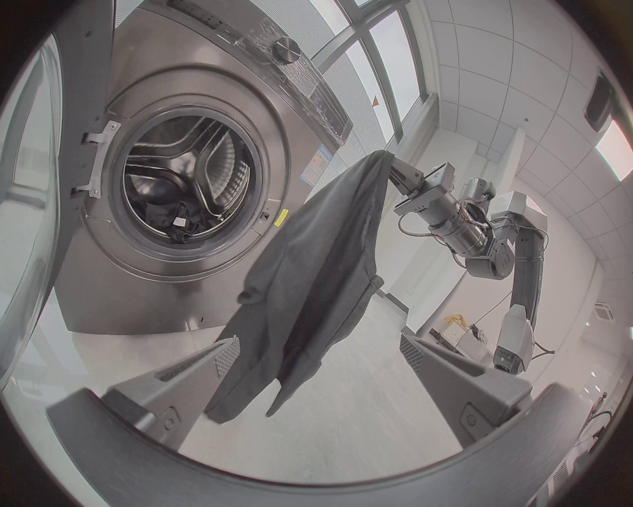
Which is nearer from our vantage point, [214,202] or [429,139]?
[214,202]

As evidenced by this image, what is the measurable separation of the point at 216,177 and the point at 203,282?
1.257 ft

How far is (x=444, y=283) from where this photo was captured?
5.011 ft

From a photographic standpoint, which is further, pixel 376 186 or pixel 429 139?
pixel 429 139

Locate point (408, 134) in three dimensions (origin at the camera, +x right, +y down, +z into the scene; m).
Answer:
(1.180, -1.521, 1.759)

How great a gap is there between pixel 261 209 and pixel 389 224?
239.0cm

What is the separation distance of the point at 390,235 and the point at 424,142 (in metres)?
1.55

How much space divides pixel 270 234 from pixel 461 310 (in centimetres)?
272.3

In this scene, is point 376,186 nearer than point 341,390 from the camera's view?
Yes

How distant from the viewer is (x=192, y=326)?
46.4 cm

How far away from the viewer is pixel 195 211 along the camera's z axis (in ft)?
1.35

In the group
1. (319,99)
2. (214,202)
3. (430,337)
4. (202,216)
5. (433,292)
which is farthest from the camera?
(430,337)

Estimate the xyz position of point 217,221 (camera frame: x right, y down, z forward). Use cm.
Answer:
(-38.4, -12.1, 59.8)

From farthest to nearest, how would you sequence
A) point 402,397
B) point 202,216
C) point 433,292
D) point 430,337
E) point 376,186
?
1. point 430,337
2. point 433,292
3. point 402,397
4. point 202,216
5. point 376,186

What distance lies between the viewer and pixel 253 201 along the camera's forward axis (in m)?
0.39

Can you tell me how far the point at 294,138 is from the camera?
13.91 inches

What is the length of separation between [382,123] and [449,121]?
4.713 ft

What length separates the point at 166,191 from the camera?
1.441ft

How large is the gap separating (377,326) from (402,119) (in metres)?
2.54

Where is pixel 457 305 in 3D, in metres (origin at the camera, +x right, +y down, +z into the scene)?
(1.971, 0.734, 1.923)

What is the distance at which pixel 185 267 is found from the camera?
1.180 feet

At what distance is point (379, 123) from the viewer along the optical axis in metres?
1.59

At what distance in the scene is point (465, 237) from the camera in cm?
20.4
